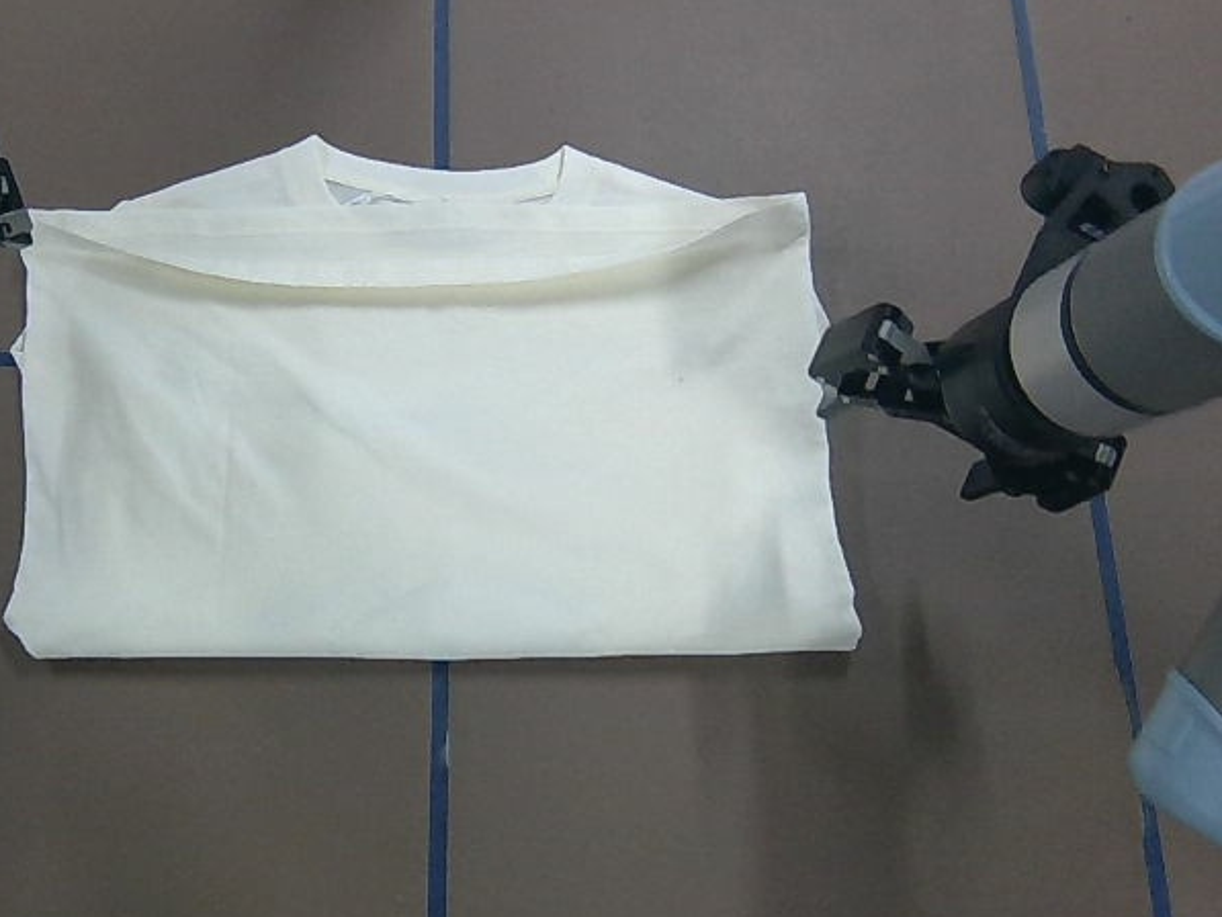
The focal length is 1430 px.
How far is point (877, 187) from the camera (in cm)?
94.4
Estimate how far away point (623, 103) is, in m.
0.973
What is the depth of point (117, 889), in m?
0.787
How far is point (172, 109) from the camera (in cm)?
96.9
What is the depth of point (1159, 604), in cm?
84.9
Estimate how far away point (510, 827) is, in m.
0.795
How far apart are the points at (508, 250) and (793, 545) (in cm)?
26.3
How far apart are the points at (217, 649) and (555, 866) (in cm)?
22.8
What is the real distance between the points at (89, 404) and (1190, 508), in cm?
66.7
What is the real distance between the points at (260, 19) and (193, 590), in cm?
42.1
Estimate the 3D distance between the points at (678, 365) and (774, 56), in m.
0.257
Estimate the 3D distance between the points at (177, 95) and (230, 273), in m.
0.157
